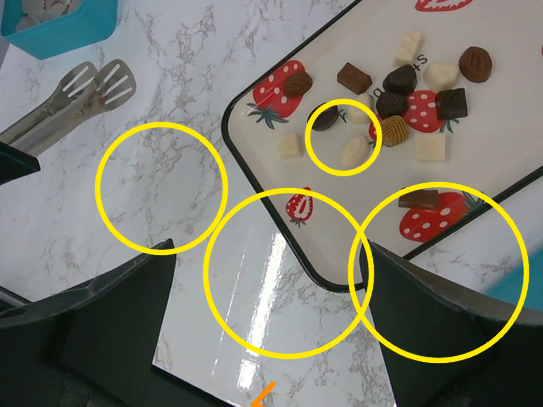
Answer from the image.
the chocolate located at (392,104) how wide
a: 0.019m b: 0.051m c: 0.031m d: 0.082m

c

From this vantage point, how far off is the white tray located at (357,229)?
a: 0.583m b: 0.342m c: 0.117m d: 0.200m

b

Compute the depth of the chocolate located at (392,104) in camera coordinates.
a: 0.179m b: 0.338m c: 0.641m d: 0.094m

b

